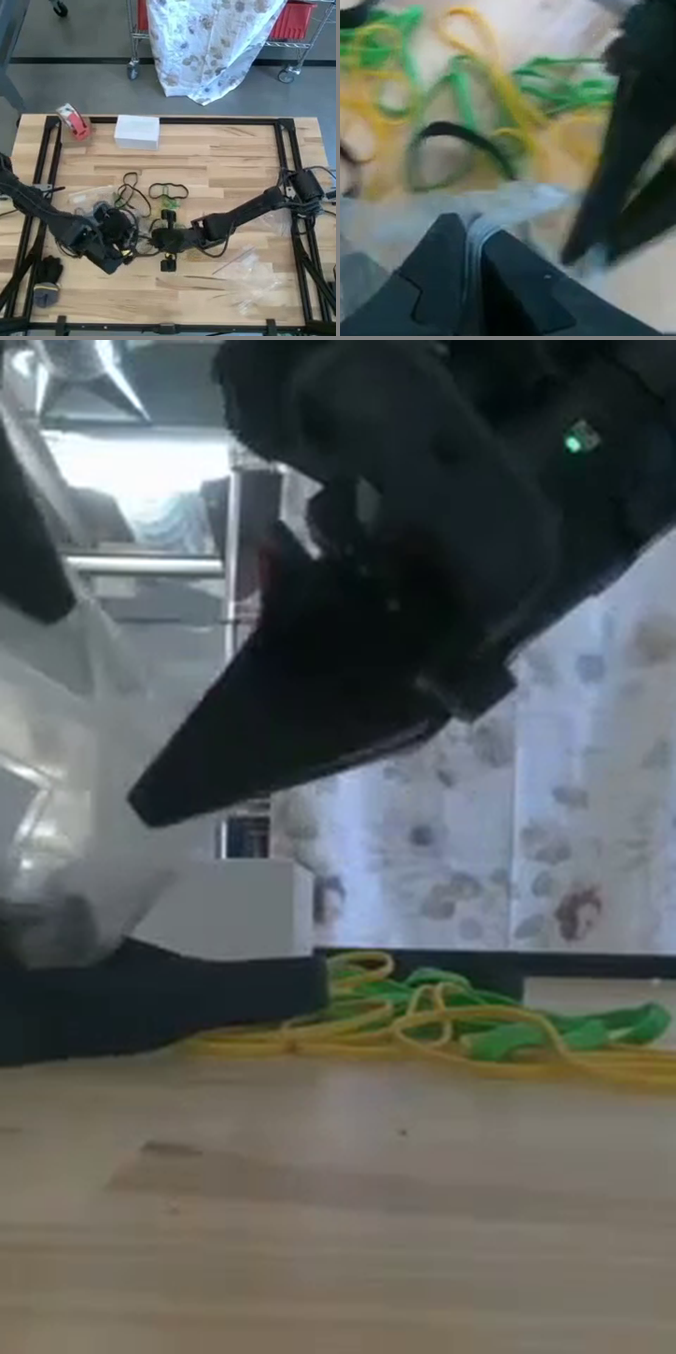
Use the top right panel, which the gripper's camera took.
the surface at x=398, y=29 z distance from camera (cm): 27.9
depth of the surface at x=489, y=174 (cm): 25.7
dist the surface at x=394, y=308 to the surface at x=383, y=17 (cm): 25.4
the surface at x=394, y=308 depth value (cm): 6.3
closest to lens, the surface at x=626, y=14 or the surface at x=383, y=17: surface at x=626, y=14
